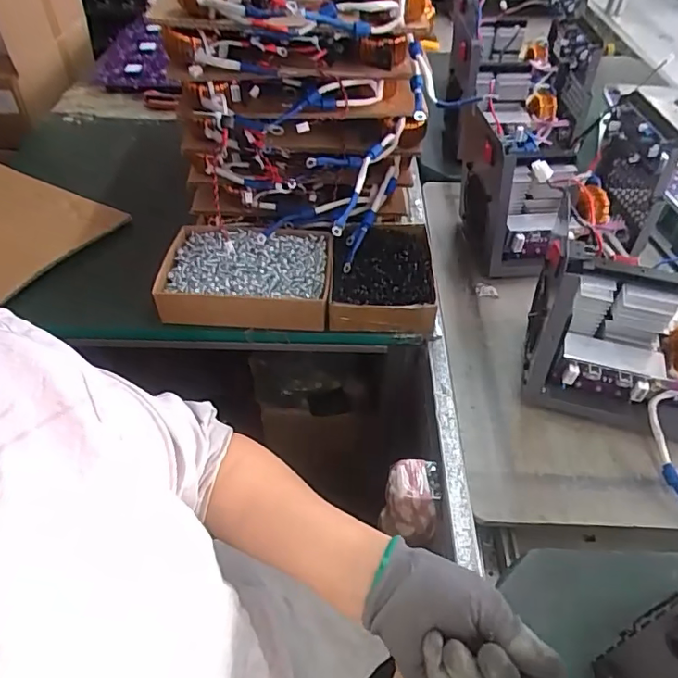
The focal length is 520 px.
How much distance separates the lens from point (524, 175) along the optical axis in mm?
688

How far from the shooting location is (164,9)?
22.41 inches

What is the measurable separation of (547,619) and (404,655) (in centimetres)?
14.2

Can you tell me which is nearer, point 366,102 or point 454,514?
point 454,514

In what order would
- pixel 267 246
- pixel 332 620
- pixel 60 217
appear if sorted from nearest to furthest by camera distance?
pixel 332 620
pixel 267 246
pixel 60 217

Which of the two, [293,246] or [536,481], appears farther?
[293,246]

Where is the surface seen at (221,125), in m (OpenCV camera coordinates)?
(-0.131, -0.238, 0.581)

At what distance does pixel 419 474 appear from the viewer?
0.528m

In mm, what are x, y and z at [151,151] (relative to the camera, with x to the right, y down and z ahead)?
(-376, -376, 1044)

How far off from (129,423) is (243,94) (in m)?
0.457

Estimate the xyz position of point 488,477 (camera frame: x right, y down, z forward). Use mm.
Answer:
(148, 137, 517)

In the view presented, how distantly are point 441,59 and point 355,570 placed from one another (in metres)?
1.301

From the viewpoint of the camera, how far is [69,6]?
124.8 centimetres

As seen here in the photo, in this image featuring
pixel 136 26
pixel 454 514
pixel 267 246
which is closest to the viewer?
pixel 454 514

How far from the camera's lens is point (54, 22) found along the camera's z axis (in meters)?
1.196

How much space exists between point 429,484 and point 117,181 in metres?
0.926

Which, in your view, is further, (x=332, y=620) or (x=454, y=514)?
(x=332, y=620)

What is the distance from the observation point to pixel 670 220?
76.0 cm

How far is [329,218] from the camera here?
705mm

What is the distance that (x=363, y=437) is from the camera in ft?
3.316

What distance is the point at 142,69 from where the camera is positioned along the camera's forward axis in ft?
3.605

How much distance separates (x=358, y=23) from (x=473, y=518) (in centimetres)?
51.3

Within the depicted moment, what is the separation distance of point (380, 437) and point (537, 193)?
0.517 m
